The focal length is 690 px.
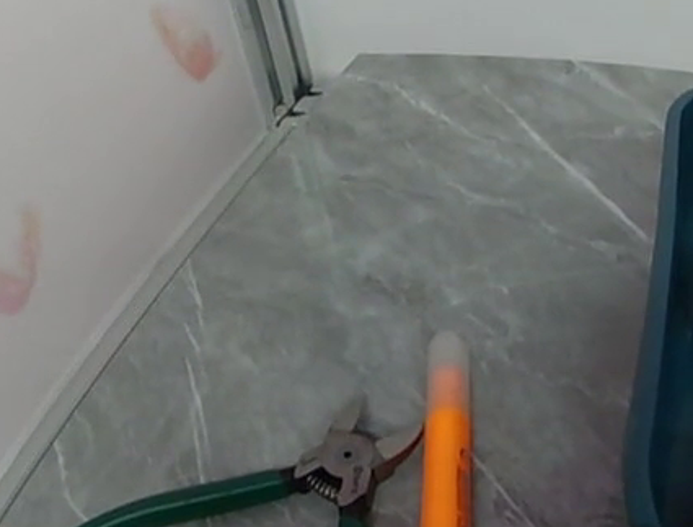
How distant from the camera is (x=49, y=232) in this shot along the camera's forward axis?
0.344 m

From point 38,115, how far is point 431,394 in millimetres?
247

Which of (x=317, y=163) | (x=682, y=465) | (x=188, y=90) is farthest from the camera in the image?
(x=188, y=90)

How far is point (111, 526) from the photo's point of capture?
8.50 inches

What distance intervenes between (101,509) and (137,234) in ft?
0.686

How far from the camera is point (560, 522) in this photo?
196mm

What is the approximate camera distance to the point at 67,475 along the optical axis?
0.814ft

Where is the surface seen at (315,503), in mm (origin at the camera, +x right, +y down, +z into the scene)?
(-11, 80, 220)

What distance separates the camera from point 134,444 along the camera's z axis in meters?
0.254

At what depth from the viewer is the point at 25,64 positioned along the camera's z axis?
12.35 inches

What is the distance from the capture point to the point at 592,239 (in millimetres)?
293

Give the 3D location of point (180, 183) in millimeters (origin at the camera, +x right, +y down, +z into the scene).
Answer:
(-109, -53, 438)

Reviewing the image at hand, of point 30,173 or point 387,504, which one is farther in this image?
point 30,173

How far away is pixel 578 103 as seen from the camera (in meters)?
0.385

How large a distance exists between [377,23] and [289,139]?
12.8 centimetres

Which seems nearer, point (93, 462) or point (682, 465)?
point (682, 465)

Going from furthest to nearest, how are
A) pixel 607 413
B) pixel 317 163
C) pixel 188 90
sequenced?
pixel 188 90, pixel 317 163, pixel 607 413

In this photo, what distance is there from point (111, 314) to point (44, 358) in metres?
0.056

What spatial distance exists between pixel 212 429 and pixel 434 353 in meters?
0.089

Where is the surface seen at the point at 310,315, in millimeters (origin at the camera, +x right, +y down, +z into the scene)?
(-15, 22, 291)

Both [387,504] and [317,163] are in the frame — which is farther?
[317,163]

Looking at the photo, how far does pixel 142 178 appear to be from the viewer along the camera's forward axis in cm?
40.7

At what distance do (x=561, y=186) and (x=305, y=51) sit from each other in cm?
26.1
